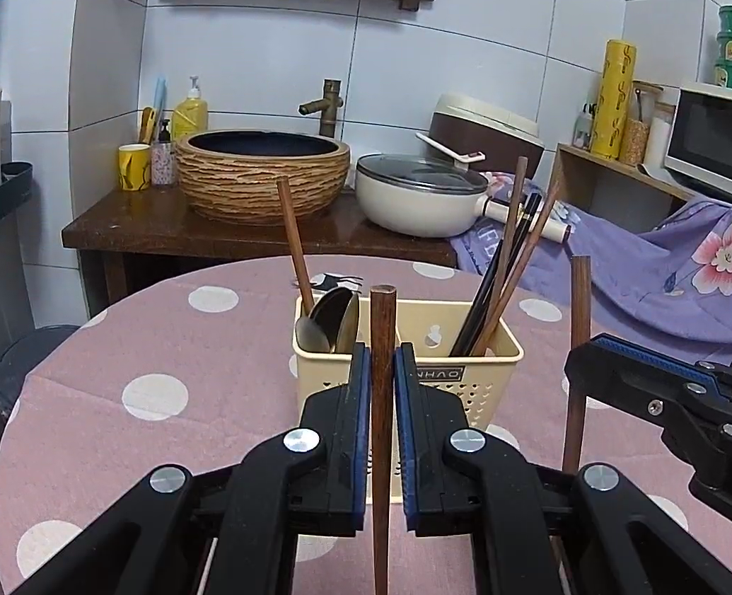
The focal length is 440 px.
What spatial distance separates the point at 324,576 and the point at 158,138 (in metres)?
1.03

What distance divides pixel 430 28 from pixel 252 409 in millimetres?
1090

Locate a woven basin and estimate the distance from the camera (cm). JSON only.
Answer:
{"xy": [262, 172], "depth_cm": 74.3}

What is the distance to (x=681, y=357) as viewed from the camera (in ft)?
2.12

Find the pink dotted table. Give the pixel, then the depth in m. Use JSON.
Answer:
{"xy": [153, 394], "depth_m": 0.395}

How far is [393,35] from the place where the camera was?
1027 mm

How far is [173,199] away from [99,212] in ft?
0.60

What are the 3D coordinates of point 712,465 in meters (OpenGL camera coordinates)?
(0.081, -0.044, -0.074)

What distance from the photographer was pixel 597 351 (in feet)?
0.43

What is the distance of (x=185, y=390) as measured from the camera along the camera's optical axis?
16.21 inches

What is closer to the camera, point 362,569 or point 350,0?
point 362,569

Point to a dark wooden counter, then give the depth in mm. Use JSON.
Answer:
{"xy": [146, 226], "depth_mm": 765}

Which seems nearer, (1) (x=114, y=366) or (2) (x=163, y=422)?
(2) (x=163, y=422)

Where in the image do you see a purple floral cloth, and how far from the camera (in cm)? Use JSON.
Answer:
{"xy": [726, 274], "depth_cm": 62.0}

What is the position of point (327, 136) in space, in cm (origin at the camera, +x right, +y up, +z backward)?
(-10.2, 41.1, -106.1)

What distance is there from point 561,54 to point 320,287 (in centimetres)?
109.6

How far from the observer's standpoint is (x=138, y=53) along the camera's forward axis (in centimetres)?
91.6

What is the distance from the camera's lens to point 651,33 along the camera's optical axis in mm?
950

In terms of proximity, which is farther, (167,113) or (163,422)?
(167,113)

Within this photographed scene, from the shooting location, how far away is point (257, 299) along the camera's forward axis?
1.930ft

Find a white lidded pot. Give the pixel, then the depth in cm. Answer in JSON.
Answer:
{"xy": [421, 201], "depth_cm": 80.3}

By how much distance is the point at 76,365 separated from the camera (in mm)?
400

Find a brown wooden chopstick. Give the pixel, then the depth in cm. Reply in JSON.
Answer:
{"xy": [381, 318], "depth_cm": 12.0}
